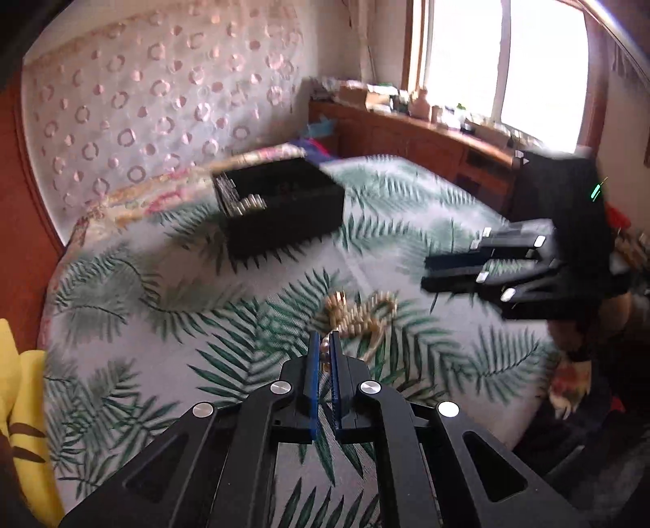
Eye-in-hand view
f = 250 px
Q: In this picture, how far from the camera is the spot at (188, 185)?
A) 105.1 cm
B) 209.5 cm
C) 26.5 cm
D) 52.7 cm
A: A
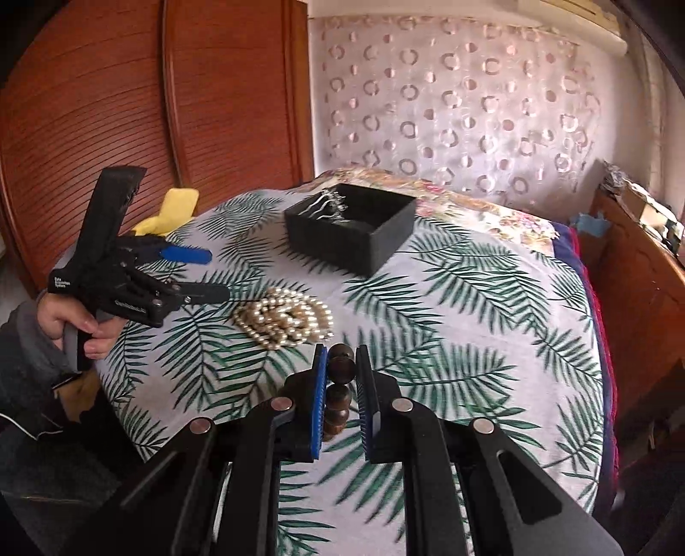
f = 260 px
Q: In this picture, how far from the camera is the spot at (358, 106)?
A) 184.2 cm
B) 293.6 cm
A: A
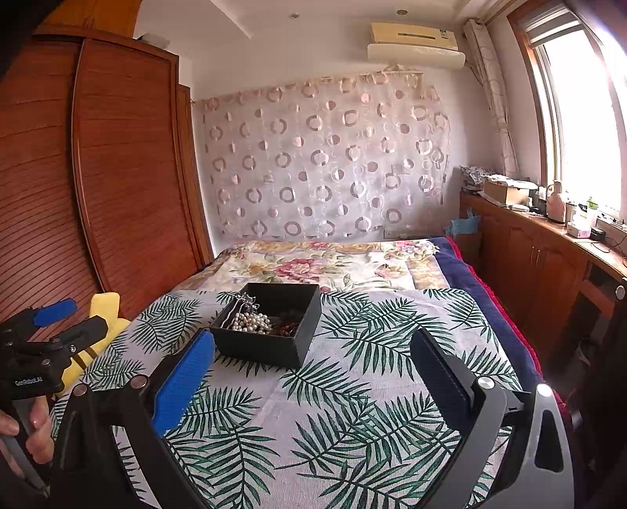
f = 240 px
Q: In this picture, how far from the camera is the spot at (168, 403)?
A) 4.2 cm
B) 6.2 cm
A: B
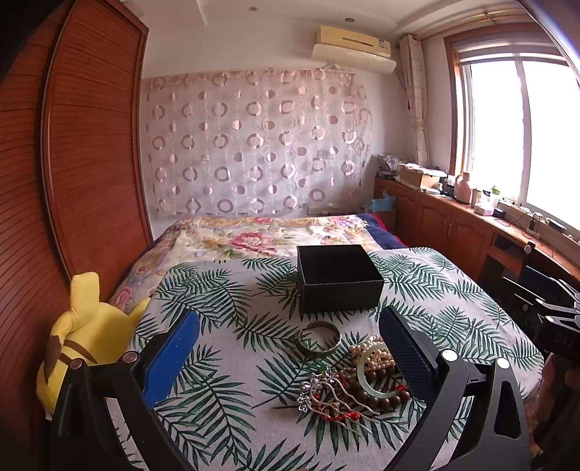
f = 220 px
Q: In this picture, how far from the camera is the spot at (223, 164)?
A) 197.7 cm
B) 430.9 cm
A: A
